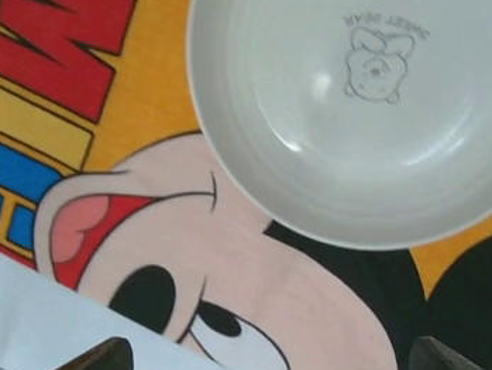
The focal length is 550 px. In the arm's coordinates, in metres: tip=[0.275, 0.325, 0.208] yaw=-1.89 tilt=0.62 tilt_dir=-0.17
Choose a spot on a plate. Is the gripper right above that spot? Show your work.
Plate: at (388, 74)
Where the gripper would land: (304, 228)
Offset right in the image ≈ 0.042 m
Offset up in the image ≈ 0.083 m
Image right, in the arm's axes = (cos(yaw), sin(yaw)) = (cos(-1.89), sin(-1.89)) = (-0.314, -0.949)
Image up, in the arm's axes = (-sin(yaw), cos(yaw)) = (0.949, -0.314)
Move = offset right × image right + offset up × image up = 0.042 × (-0.314, -0.949) + 0.083 × (0.949, -0.314) = (0.066, -0.066) m
Target = tip + move = (0.275, 0.325) + (0.066, -0.066) = (0.341, 0.259) m
Distance to move = √(0.066² + (-0.066)²) = 0.093 m
Lined up (within 0.02 m)? 0.093 ≥ 0.02, so no
